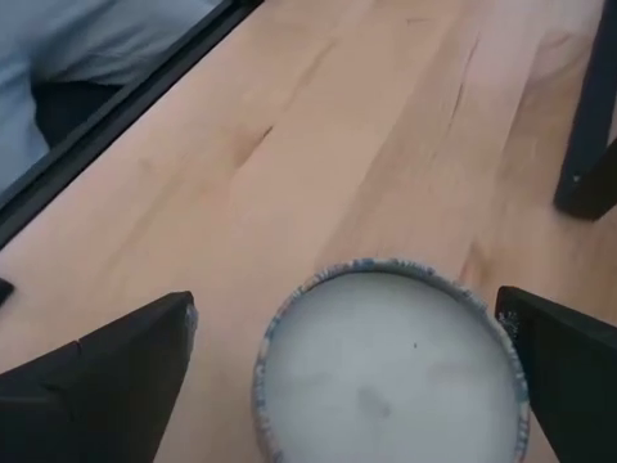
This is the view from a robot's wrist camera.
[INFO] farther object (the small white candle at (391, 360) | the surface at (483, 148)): surface at (483, 148)
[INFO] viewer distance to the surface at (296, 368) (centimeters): 9.3
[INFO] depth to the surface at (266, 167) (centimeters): 16.7
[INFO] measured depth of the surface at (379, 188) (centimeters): 16.1
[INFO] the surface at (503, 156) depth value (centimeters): 17.1
